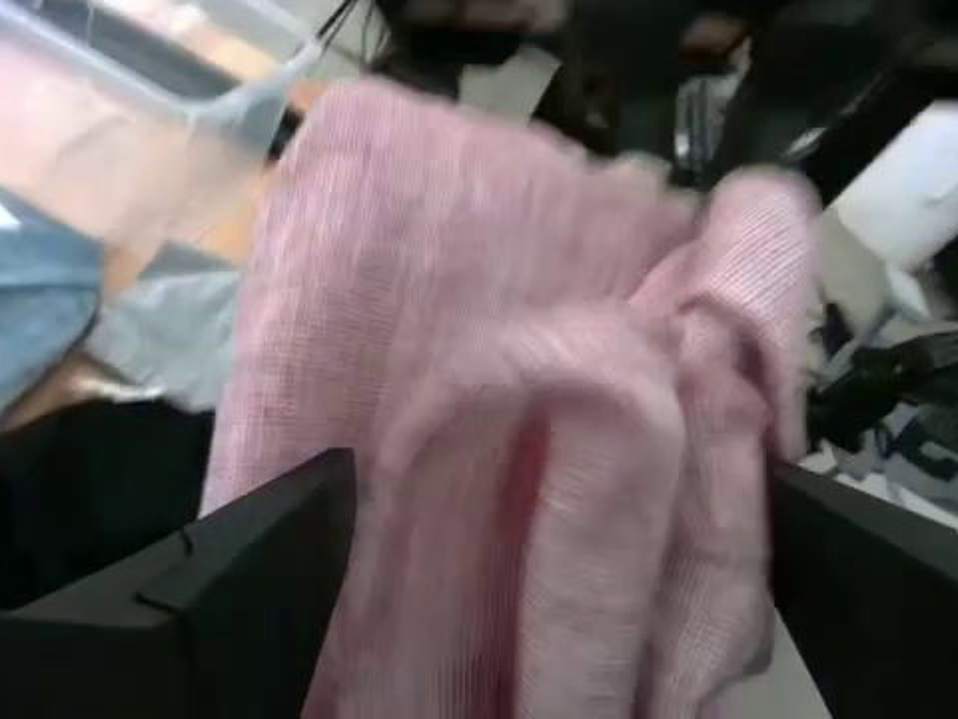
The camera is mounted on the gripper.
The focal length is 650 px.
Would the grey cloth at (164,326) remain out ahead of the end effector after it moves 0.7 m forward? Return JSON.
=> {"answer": false}
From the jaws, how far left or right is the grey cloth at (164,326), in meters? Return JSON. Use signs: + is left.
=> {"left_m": 0.240}
